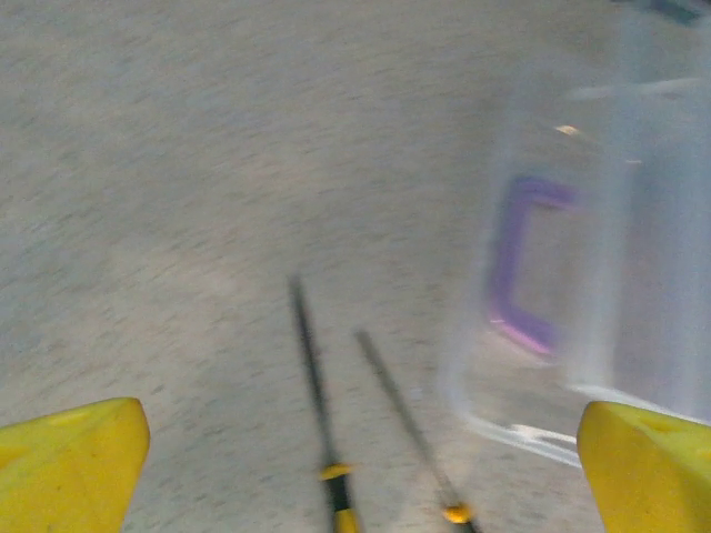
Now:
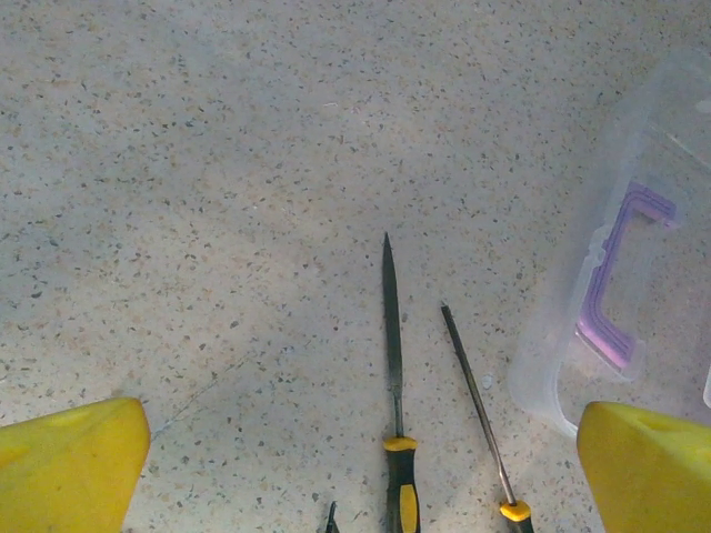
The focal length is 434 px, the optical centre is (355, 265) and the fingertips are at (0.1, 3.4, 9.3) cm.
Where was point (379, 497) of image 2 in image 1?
[325, 526]
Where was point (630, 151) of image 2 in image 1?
[517, 151]
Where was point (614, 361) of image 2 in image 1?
[536, 349]
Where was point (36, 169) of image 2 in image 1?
out of view
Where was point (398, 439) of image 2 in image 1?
[330, 467]
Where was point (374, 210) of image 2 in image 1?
[278, 255]
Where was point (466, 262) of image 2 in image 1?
[376, 285]
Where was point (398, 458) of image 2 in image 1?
[333, 485]
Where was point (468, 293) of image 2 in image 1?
[382, 314]
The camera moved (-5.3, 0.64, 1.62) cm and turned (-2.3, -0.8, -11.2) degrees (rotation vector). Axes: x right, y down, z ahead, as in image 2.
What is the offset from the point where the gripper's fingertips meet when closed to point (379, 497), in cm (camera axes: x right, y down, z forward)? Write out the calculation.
Same point in image 1: (325, 526)
Lens distortion: small
With the camera's turn undone = (325, 526) rotated by (2.3, 0.8, 11.2) degrees = (284, 493)
Disparity in x = 284 - 379 = -95 px
Pixels from centre = 284 - 355 = -71 px
Depth = (focal length · move right - pixels from centre · move ahead) / disparity = (434 · (-5.3) - (-71) · 1.62) / (-95) = (-2300.2 - (-115.02)) / (-95) = -2185.18 / (-95) = 23.0 cm
Right of the camera = (x - centre x) · depth / focal length = (379 - 355) · 23.0 / 434 = 1.3 cm
Down from the camera = (y - centre y) · depth / focal length = (497 - 265) · 23.0 / 434 = 12.3 cm
Offset = (right, down, depth) - fingertips = (1.3, 12.3, 23.0) - (0.1, 3.4, 9.3) = (1.2, 8.9, 13.7) cm
Between the fingers? no
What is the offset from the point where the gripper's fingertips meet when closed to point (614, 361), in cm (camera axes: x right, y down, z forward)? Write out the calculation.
Same point in image 1: (536, 349)
Lens distortion: small
With the camera's turn undone = (536, 349) rotated by (2.3, 0.8, 11.2) degrees = (523, 366)
Disparity in x = 523 - 614 = -91 px
Pixels from centre = 523 - 355 = 168 px
Depth = (focal length · move right - pixels from centre · move ahead) / disparity = (434 · (-5.3) - 168 · 1.62) / (-91) = (-2300.2 - 272.16) / (-91) = -2572.36 / (-91) = 28.3 cm
Right of the camera ≈ 17.2 cm
Down from the camera ≈ 6.3 cm
Offset = (right, down, depth) - fingertips = (17.2, 6.3, 28.3) - (0.1, 3.4, 9.3) = (17.1, 2.9, 19.0) cm
Between the fingers? no
